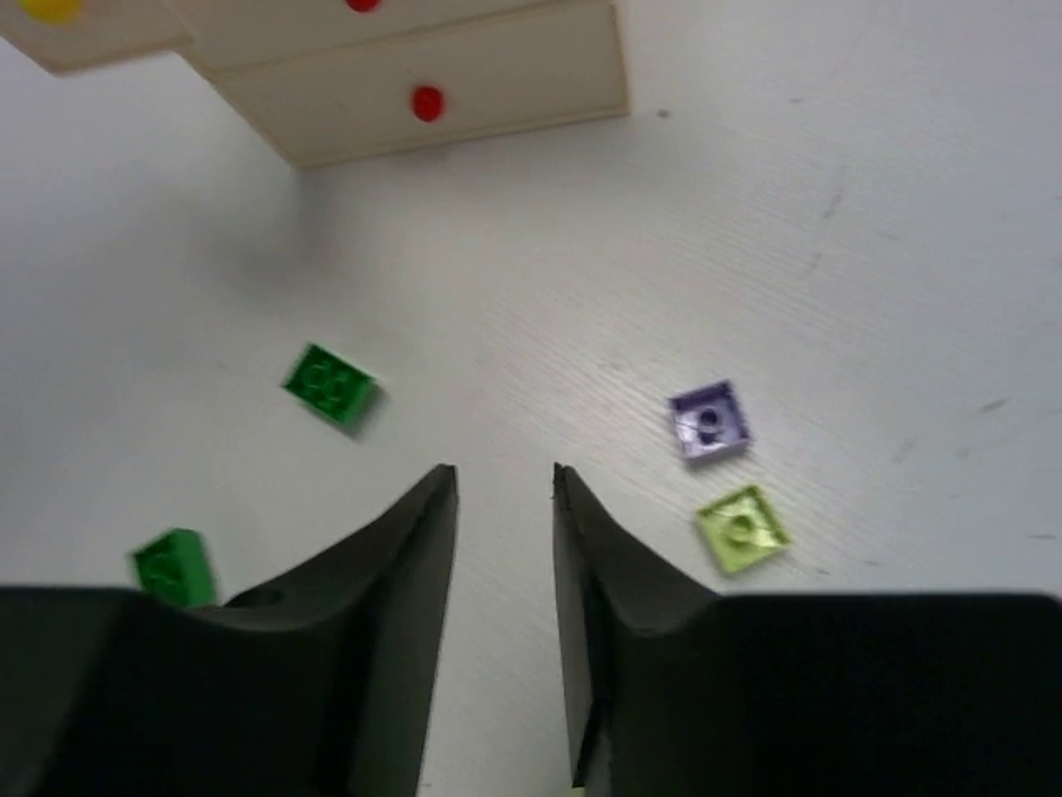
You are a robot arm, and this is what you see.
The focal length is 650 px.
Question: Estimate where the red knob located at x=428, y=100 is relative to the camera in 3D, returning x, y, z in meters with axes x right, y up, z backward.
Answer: (-0.059, 0.176, -0.369)

